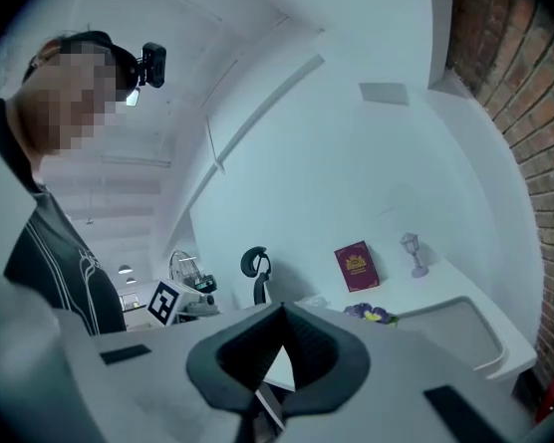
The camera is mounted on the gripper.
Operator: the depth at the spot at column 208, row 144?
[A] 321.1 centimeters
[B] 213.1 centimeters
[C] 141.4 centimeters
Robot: C
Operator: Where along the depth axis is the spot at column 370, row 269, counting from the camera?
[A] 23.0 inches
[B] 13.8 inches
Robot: A
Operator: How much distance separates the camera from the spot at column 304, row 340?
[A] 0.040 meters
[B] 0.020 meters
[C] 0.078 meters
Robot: C
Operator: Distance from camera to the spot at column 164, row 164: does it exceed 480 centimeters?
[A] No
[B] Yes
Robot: A
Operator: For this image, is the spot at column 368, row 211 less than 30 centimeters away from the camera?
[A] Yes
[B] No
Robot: B
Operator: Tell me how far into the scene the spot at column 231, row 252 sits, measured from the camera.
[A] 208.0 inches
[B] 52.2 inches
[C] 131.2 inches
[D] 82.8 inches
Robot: B
